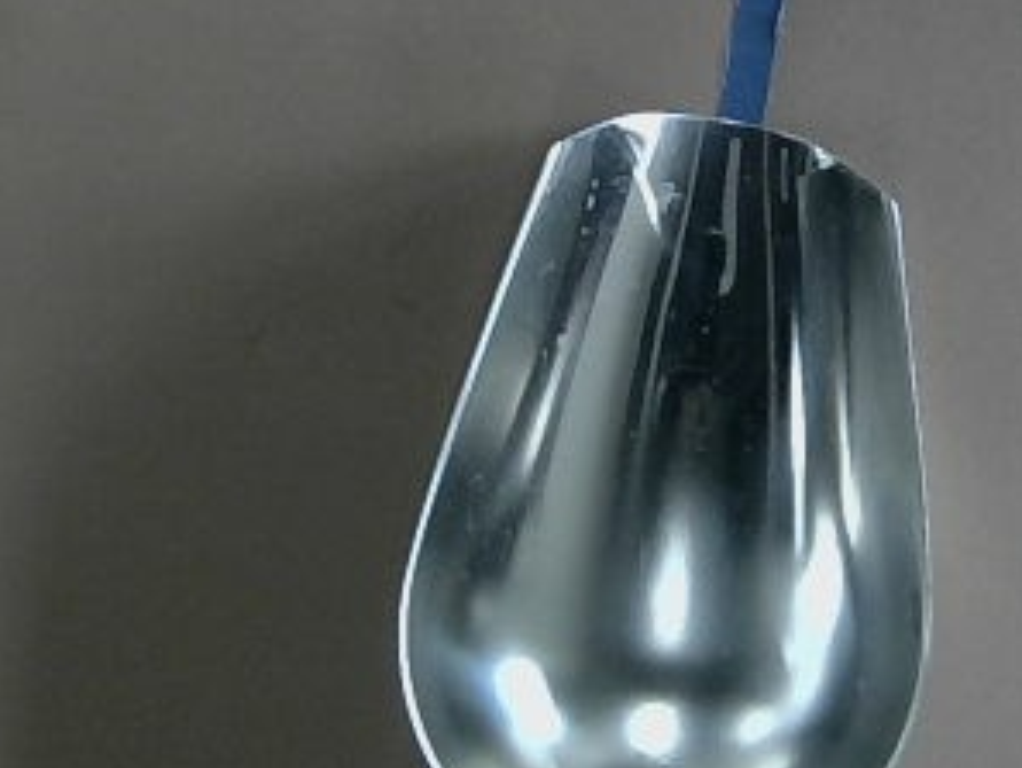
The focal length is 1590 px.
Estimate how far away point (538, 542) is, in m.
0.304
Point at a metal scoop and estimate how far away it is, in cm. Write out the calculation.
Location: (665, 600)
Edges: (422, 528), (923, 654)
Size in pixels = sqrt((923 - 422)**2 + (654 - 528)**2) = 517 px
Actual size ~ 9.8 cm
Distance from the camera = focal length * actual size / size in pixels = 1590 * 9.8 / 517 = 30.1 cm
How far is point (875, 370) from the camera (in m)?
0.318
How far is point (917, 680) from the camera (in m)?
0.298
